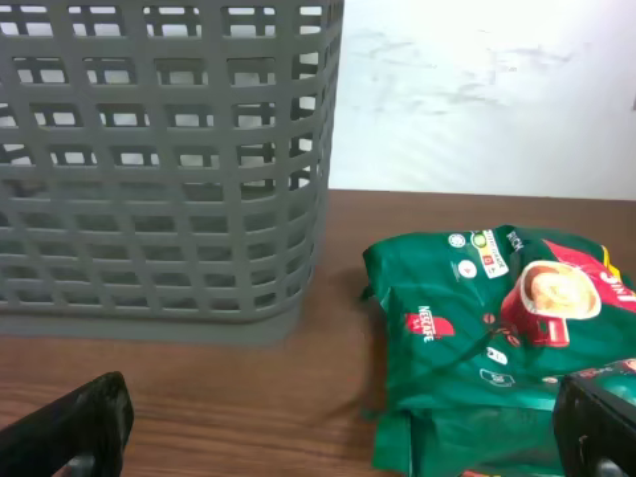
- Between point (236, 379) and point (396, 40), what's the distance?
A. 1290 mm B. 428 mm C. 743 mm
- B
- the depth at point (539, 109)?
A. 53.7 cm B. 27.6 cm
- A
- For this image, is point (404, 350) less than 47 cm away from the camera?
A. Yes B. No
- A
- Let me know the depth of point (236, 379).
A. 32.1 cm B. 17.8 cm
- A
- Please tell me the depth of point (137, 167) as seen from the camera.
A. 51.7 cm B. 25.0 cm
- B
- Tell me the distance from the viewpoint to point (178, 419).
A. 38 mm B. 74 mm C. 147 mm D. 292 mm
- D
